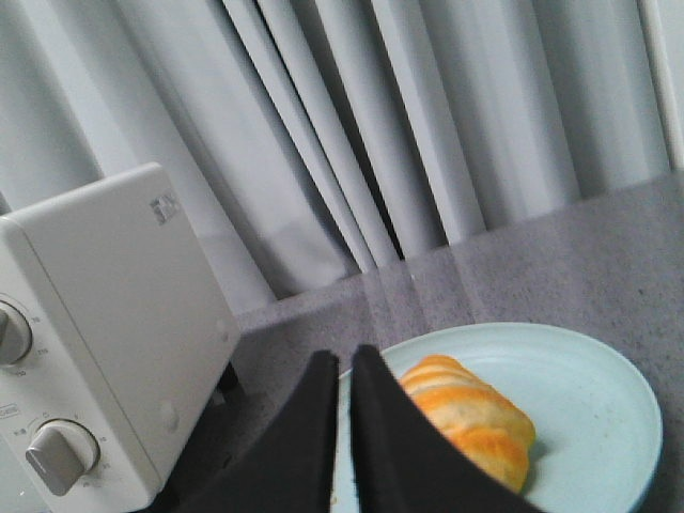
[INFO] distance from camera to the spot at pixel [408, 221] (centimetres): 63
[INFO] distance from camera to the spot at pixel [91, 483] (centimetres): 30
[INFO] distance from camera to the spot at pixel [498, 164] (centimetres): 64
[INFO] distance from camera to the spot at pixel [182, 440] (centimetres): 34
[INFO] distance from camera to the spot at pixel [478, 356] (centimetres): 35
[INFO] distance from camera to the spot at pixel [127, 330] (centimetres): 32
